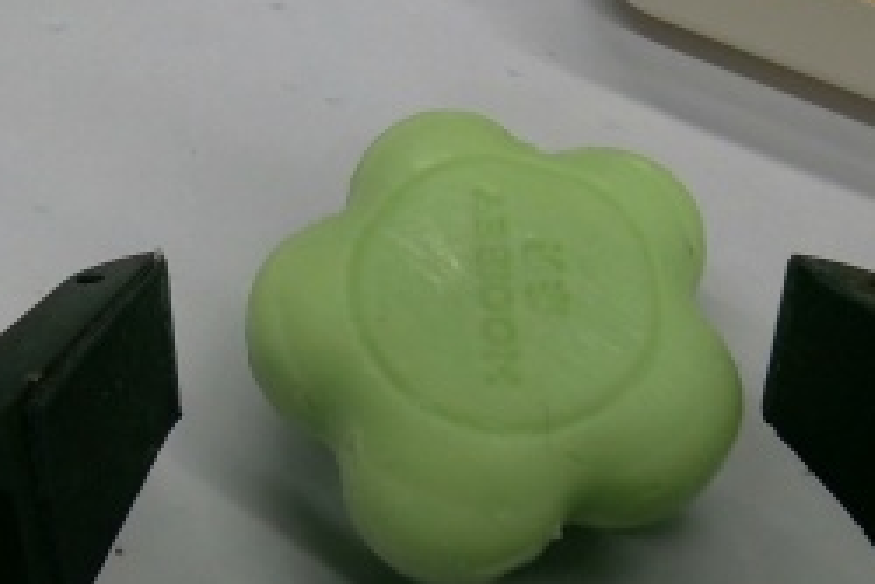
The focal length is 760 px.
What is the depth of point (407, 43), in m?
0.160
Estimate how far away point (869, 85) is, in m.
0.140
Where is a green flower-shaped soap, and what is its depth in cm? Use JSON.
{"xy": [498, 351], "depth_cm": 8.9}
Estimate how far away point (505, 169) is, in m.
0.101
